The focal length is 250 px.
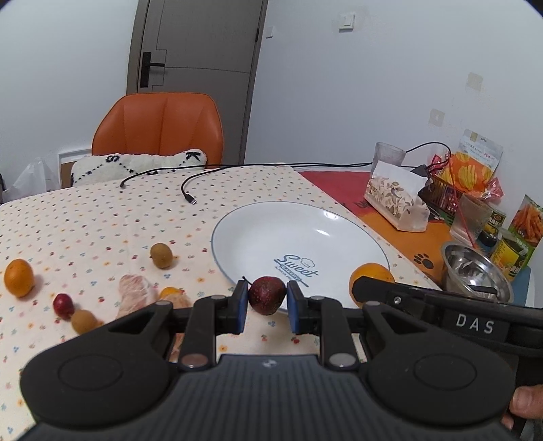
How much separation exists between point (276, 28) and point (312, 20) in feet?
1.229

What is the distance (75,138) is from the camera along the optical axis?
1.186 meters

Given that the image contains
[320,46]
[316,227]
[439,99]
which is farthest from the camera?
[320,46]

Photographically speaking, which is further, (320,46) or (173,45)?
(173,45)

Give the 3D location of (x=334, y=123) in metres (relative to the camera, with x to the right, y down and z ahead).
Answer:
(0.301, -0.482, 1.084)

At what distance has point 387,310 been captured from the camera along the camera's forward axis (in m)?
0.089

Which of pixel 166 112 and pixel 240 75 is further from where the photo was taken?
pixel 240 75

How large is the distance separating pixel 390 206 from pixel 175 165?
2.022 ft

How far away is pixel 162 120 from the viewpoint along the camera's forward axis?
0.784 meters

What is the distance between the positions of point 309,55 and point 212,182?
1080mm

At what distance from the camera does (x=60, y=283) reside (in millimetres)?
207

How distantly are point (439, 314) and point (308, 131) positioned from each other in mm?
1277

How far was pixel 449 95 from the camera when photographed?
1.933 feet

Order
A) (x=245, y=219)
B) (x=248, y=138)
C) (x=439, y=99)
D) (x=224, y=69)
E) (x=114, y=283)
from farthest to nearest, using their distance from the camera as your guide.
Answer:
1. (x=248, y=138)
2. (x=224, y=69)
3. (x=439, y=99)
4. (x=245, y=219)
5. (x=114, y=283)

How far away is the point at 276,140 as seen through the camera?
4.941 feet

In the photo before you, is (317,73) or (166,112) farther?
(317,73)

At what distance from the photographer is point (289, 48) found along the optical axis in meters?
1.222

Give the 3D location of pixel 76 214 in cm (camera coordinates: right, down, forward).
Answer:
(-31.3, -2.0, 32.2)

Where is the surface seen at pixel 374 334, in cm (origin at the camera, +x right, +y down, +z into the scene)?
(3.6, 3.7, 7.6)

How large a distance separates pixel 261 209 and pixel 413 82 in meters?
0.805

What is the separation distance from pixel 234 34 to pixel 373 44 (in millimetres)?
1038

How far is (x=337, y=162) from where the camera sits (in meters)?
1.118

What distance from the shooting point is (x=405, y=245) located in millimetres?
399
